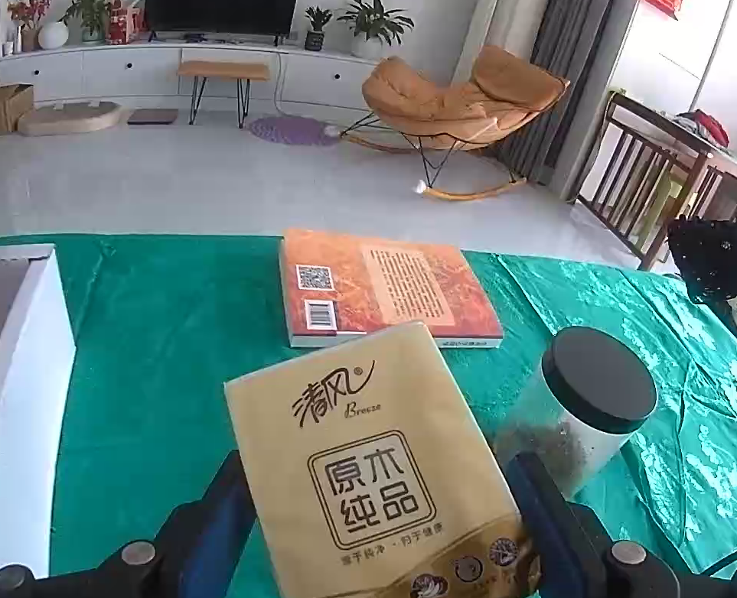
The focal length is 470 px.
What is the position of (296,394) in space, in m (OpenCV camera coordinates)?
(-0.016, 0.021, 0.104)

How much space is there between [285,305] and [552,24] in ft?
8.506

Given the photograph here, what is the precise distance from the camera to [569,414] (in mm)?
262

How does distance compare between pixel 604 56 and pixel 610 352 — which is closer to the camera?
pixel 610 352

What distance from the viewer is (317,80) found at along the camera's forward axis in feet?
8.033

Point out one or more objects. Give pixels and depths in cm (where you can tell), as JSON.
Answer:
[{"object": "orange book", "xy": [383, 287], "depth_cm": 45.1}, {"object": "clear jar", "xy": [589, 417]}, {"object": "tan tissue pack", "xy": [375, 494], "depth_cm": 8.9}, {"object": "open white box", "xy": [15, 394], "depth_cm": 19.6}, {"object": "green tabletop", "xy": [145, 349], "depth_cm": 35.6}]

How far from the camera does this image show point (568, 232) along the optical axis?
2.078 metres

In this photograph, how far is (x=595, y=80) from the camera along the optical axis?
2.095 meters

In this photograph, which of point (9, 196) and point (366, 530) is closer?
point (366, 530)

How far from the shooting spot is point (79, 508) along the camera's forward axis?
23.6 cm

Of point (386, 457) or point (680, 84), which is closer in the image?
point (386, 457)

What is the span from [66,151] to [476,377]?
2.199m

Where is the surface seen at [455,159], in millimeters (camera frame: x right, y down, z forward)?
(466, -762, 2455)

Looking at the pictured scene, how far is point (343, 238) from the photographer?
49.8cm

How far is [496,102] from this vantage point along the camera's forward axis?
2.041 m

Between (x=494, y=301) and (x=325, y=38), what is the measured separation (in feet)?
8.095

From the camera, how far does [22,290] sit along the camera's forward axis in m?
0.244

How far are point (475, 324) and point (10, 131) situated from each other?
263.5 centimetres
